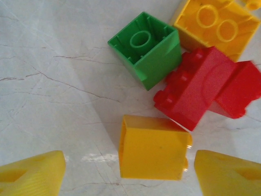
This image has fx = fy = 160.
open gripper how much for the yellow brick at [153, 153] in inches? Leave out the unit. -> 1.9
Checking: how far is the yellow brick at [153, 153] from my camera right now in inches? Leave out the unit. -> 3.7
